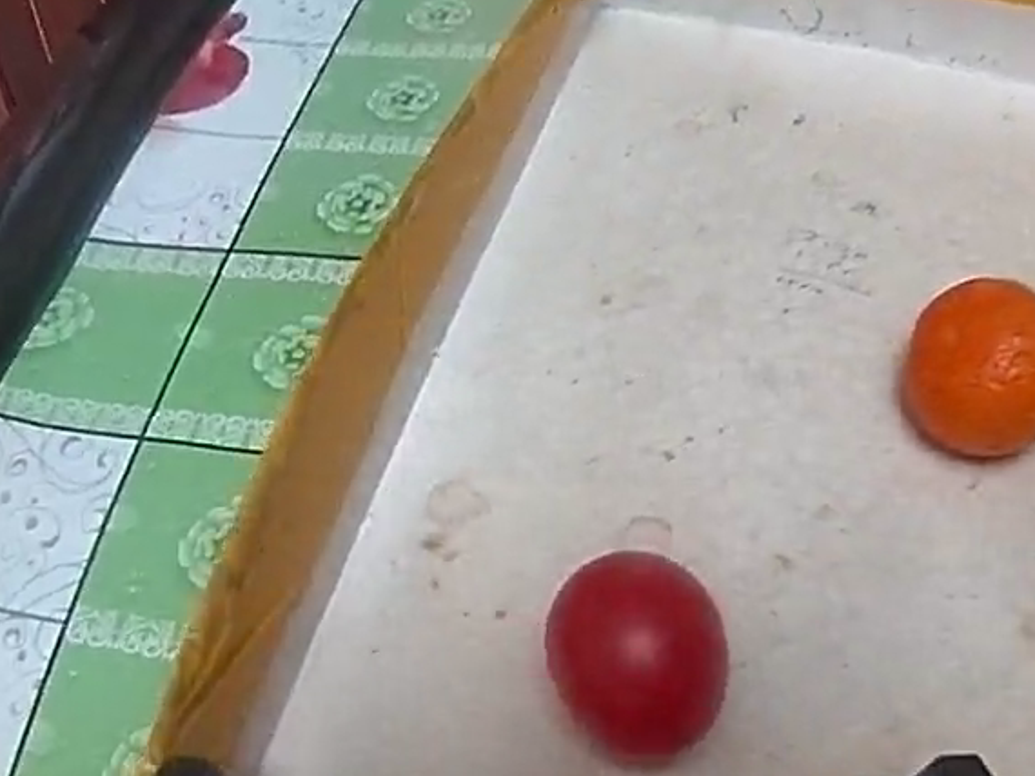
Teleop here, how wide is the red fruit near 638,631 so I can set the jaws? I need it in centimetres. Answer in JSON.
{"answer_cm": 2.8}
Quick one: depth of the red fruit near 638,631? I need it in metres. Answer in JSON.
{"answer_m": 0.167}
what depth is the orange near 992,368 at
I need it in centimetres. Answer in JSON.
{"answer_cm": 20.1}
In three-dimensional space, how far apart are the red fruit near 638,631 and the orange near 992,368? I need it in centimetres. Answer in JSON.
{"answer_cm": 8.9}
